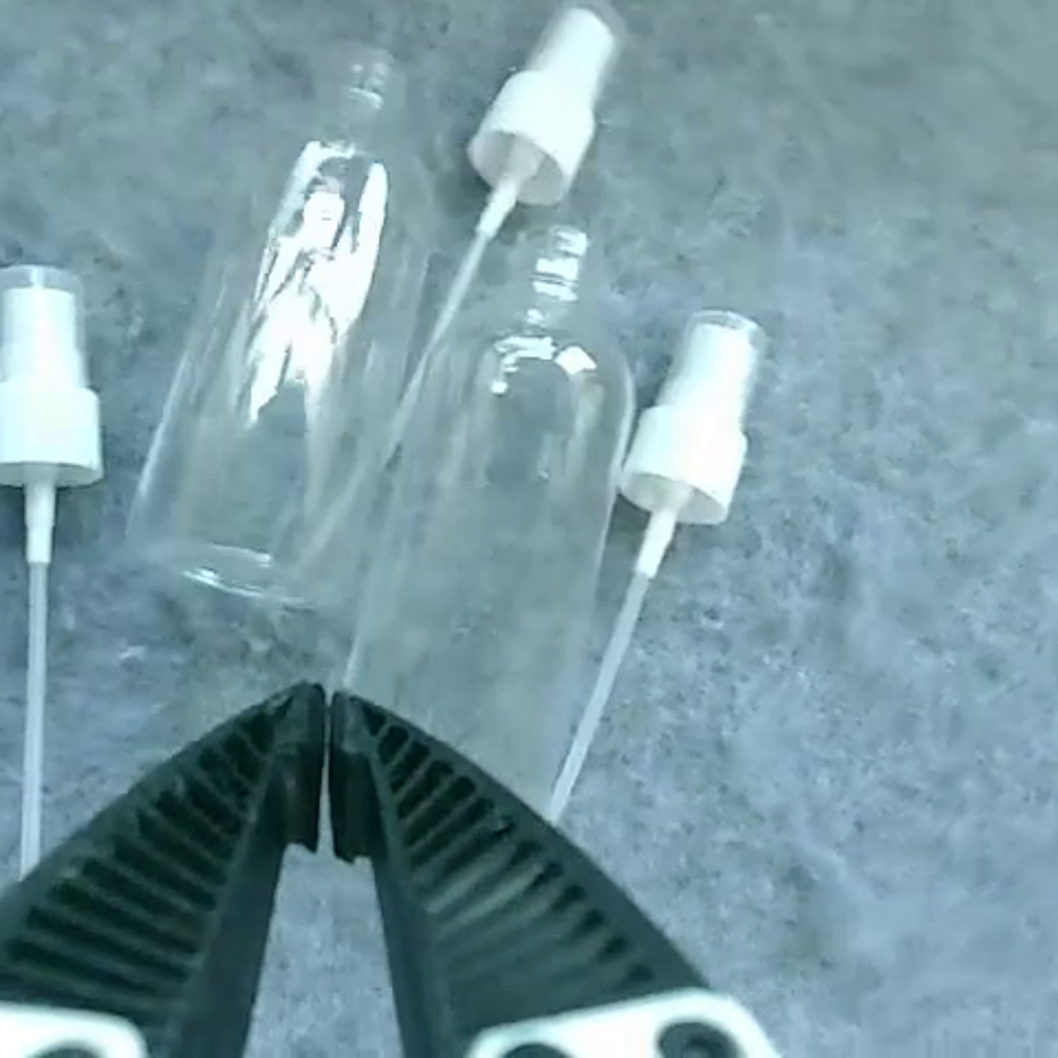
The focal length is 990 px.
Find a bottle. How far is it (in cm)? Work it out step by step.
Pixel: (479, 596)
Opposite edges: (394, 476), (605, 531)
Apparent size = √((605 − 394)² + (531 − 476)²) = 218 px
Physical size ≈ 4.7 cm
Distance = focal length × physical size / apparent size = 990 × 4.7 / 218 = 21.3 cm
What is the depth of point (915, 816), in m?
0.212
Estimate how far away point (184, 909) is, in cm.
8.9
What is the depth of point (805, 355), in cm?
22.9
